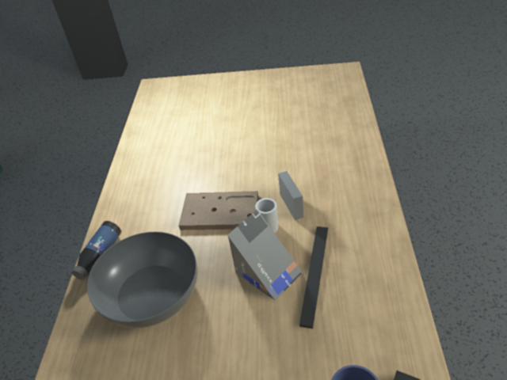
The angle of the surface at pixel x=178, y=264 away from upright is 51°.
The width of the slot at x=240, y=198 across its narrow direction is 2.0 cm.
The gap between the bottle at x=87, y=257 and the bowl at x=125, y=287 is 3.6 cm.
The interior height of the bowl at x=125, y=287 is 6.4 cm.
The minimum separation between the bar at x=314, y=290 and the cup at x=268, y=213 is 8.4 cm.
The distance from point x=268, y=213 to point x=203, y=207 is 18.2 cm.
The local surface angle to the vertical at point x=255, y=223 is 42°.
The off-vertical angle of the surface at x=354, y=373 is 3°.
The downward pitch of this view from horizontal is 43°.
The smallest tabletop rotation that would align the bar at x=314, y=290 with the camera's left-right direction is 77°.
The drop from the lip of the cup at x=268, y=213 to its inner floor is 6.1 cm.
